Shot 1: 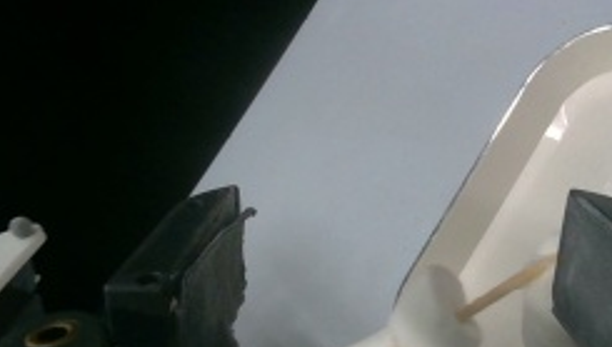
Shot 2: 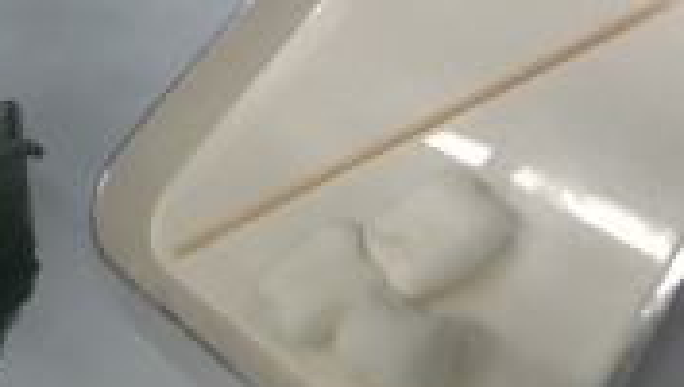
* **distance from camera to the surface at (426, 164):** 22.0cm.
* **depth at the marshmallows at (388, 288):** 19.3cm.
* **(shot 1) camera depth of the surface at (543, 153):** 21.2cm.
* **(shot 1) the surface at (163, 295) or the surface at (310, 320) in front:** The surface at (163, 295).
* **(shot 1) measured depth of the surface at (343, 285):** 26.6cm.
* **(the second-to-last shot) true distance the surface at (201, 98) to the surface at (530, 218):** 91.5cm.
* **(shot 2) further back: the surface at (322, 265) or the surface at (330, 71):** The surface at (330, 71).
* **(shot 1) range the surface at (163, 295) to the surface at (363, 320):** 18.5cm.
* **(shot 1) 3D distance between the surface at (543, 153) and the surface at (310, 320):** 13.7cm.
